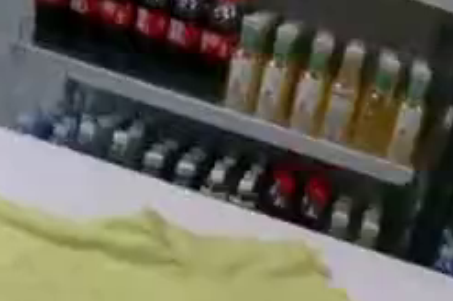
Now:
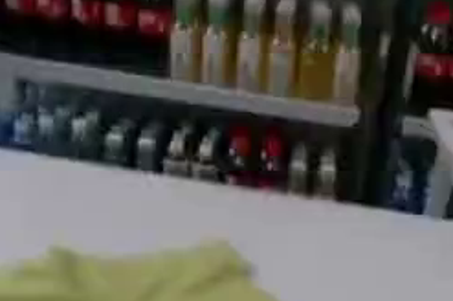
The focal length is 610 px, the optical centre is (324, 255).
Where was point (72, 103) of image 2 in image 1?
[117, 115]
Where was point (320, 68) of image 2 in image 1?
[379, 121]
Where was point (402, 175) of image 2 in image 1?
[447, 245]
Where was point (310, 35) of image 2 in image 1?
[375, 85]
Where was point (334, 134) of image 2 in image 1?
[381, 192]
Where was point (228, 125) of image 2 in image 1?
[272, 164]
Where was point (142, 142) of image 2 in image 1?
[182, 165]
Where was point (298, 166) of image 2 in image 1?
[340, 216]
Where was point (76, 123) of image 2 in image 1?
[117, 136]
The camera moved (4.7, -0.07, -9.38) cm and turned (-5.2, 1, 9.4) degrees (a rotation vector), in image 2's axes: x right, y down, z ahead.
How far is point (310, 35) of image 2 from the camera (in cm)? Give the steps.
Same point in image 1: (375, 85)
Lens distortion: small
Without the rotation = (375, 85) rotated by (5.2, -1, -9.4) degrees = (332, 19)
Parallax in x = 332 - 310 = 22 px
Pixels from centre = 332 - 324 = 8 px
Depth = (focal length × move right - pixels from centre × move ahead) / parallax = (610 × 4.7 - 8 × (-9.38)) / 22 = (2867 - (-75.04)) / 22 = 2942.04 / 22 = 133.7 cm
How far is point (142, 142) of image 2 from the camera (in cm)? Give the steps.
Same point in image 1: (182, 165)
Lens distortion: small
Without the rotation = (182, 165) rotated by (5.2, -1, -9.4) degrees = (151, 133)
Parallax in x = 151 - 142 = 9 px, too small to triangulate
Depth ≈ 141.3 cm
